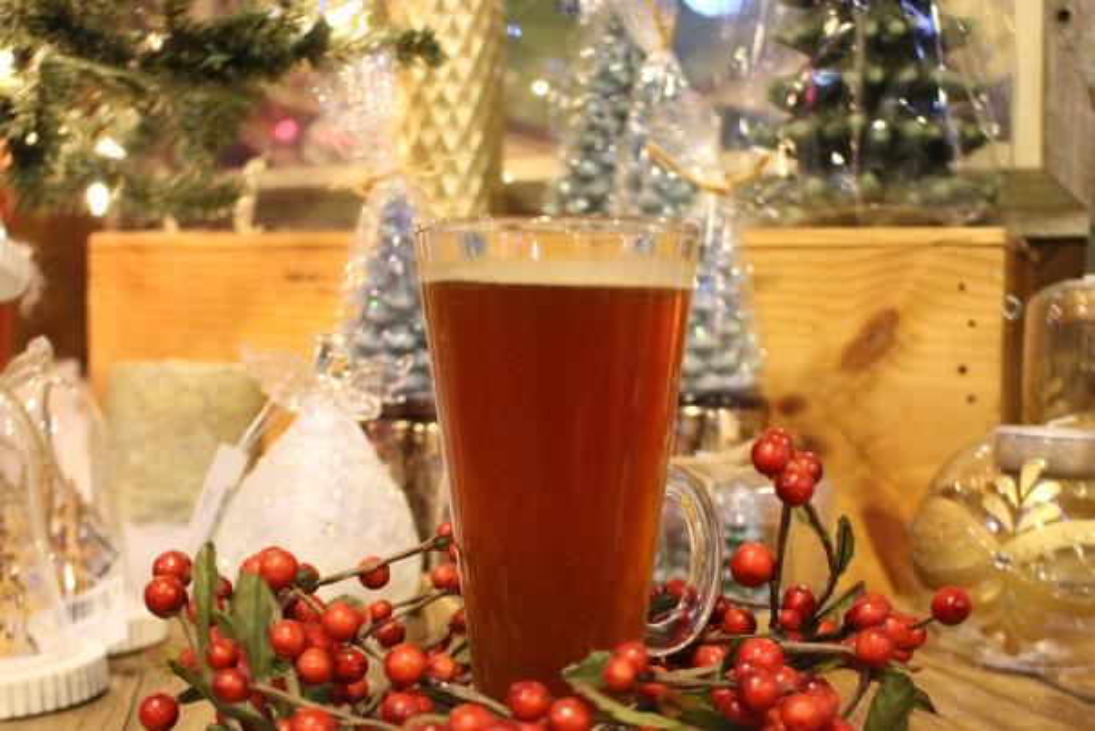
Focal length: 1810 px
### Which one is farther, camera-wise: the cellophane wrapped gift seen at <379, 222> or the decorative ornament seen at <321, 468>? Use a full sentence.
Looking at the cellophane wrapped gift seen at <379, 222> and the decorative ornament seen at <321, 468>, the one further back is the cellophane wrapped gift.

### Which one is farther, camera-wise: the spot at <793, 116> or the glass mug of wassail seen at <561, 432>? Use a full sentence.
Looking at the spot at <793, 116> and the glass mug of wassail seen at <561, 432>, the one further back is the spot at <793, 116>.

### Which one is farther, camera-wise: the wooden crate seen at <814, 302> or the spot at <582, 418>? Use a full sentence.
Looking at the wooden crate seen at <814, 302> and the spot at <582, 418>, the one further back is the wooden crate seen at <814, 302>.

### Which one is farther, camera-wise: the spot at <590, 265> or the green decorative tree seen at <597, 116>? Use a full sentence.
Looking at the spot at <590, 265> and the green decorative tree seen at <597, 116>, the one further back is the green decorative tree seen at <597, 116>.

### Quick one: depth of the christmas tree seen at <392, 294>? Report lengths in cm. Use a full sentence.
Measured from the camera, the christmas tree seen at <392, 294> is 85.0 cm away.

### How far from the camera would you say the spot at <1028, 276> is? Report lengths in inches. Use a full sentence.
Along the camera's viewing axis, the spot at <1028, 276> is 35.1 in out.

